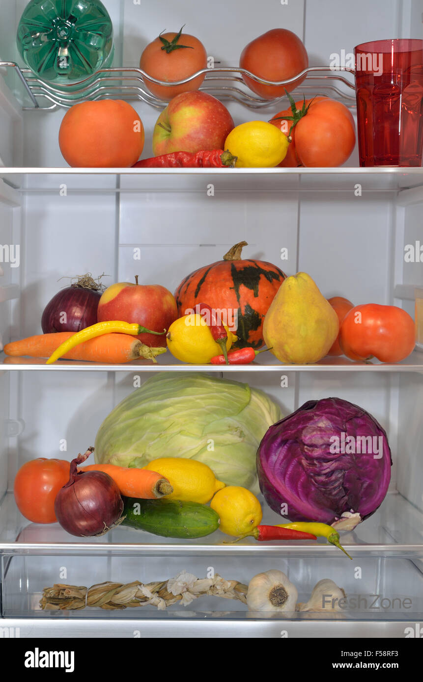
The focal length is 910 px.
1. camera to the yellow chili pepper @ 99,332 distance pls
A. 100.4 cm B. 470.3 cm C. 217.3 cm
A. 100.4 cm
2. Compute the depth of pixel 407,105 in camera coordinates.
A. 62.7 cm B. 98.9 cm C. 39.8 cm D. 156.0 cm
B. 98.9 cm
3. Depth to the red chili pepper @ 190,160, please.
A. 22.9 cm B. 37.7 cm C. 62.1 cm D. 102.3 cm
D. 102.3 cm
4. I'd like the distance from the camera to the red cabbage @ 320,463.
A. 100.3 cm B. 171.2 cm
A. 100.3 cm
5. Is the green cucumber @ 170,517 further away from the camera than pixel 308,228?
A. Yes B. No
B. No
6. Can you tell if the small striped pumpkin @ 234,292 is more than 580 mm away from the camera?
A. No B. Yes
B. Yes
